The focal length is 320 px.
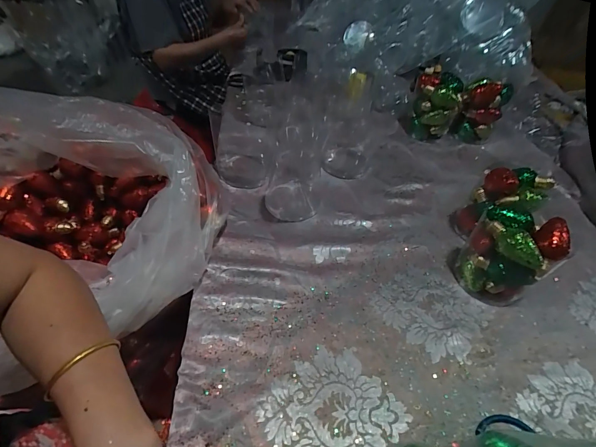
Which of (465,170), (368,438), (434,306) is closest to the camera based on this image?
(368,438)

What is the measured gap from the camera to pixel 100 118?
0.58 metres

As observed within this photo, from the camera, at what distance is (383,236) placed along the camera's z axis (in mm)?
681

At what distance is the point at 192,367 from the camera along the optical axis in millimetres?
492

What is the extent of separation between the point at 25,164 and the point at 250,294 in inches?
21.09

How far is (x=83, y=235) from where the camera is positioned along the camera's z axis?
2.454ft

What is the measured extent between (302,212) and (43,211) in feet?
1.91

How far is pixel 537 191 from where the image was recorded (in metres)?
0.60

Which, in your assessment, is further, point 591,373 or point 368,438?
point 591,373

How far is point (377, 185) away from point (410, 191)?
80 millimetres

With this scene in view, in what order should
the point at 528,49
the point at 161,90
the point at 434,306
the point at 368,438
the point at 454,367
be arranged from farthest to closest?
the point at 161,90, the point at 528,49, the point at 434,306, the point at 454,367, the point at 368,438

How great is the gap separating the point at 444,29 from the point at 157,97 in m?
1.08

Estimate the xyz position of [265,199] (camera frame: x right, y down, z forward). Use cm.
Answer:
(-7.3, -5.4, 73.0)

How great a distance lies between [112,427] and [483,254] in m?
0.56

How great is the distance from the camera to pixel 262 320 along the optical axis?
0.55 meters

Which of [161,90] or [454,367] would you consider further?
[161,90]

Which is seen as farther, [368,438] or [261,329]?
[261,329]

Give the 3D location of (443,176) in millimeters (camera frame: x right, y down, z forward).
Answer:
(358, -116, 793)

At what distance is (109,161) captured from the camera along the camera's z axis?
65.9 centimetres

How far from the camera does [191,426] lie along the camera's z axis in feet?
1.44

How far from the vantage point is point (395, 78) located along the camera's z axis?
1.08m

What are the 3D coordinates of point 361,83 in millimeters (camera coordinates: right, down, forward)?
(193, -423, 977)

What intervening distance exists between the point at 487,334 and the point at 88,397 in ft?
1.88
